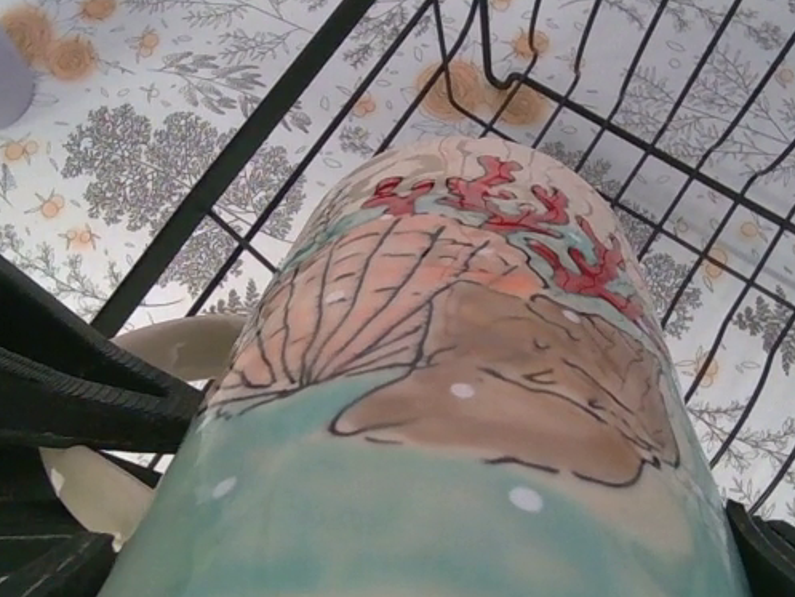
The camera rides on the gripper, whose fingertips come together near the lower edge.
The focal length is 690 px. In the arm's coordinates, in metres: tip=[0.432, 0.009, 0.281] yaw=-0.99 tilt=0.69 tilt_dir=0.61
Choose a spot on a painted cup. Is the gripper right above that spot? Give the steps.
Painted cup: pixel (434, 533)
Spot straight below the gripper: (429, 569)
Gap right in the image: about 0.002 m
Gap up in the image: about 0.006 m
Image right, in the arm's axes = (cos(yaw), sin(yaw)) = (cos(-0.99), sin(-0.99)) = (0.549, -0.836)
Image up, in the arm's axes = (-sin(yaw), cos(yaw)) = (0.836, 0.549)
Move = gap right * image right + gap up * image up = 0.002 * (0.549, -0.836) + 0.006 * (0.836, 0.549) = (0.006, 0.002) m
New position = tip + move = (0.432, 0.009) + (0.006, 0.002) = (0.438, 0.011) m
Distance to move = sqrt(0.006^2 + 0.002^2) = 0.006 m
Lined up (within 0.02 m)? 0.006 < 0.02, so yes
